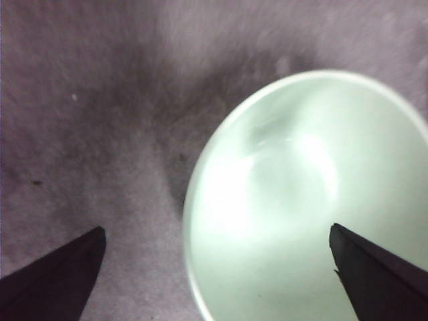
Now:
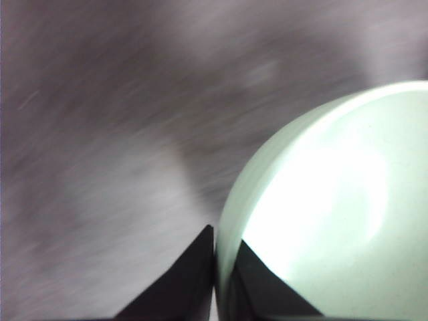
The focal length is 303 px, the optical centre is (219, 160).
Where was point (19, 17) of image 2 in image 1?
[66, 21]
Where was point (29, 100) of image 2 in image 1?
[76, 97]
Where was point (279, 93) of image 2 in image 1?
hidden
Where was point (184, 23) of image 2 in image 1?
[213, 20]
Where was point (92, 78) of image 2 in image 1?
[133, 75]
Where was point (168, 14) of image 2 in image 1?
[199, 13]
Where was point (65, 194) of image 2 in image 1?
[111, 186]
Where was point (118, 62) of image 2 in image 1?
[156, 59]
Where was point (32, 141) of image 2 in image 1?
[80, 135]
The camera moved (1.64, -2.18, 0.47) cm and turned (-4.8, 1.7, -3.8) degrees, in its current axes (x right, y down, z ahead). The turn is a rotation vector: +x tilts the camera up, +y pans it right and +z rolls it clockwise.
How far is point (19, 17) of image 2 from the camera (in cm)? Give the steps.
Same point in image 1: (66, 21)
Lens distortion: small
Without the rotation = (66, 21) rotated by (4.8, -1.7, 3.8) degrees = (58, -25)
Disparity in y = -25 - 17 = -42 px
Pixels from centre = -25 - 160 = -185 px
Depth = (focal length · move down - pixels from centre · move ahead) / disparity = (303 · (-2.18) - (-185) · 0.47) / (-42) = (-660.54 - (-86.95)) / (-42) = -573.59 / (-42) = 13.7 cm
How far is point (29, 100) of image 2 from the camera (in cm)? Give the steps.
Same point in image 1: (76, 97)
Lens distortion: small
Without the rotation = (76, 97) rotated by (4.8, -1.7, 3.8) degrees = (67, 59)
Disparity in y = 59 - 100 = -41 px
Pixels from centre = 59 - 160 = -101 px
Depth = (focal length · move down - pixels from centre · move ahead) / disparity = (303 · (-2.18) - (-101) · 0.47) / (-41) = (-660.54 - (-47.47)) / (-41) = -613.07 / (-41) = 15.0 cm
